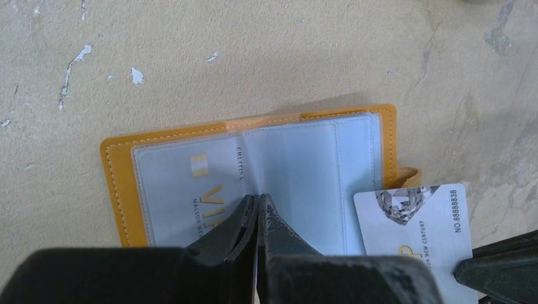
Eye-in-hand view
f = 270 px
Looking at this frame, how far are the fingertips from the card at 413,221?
3in
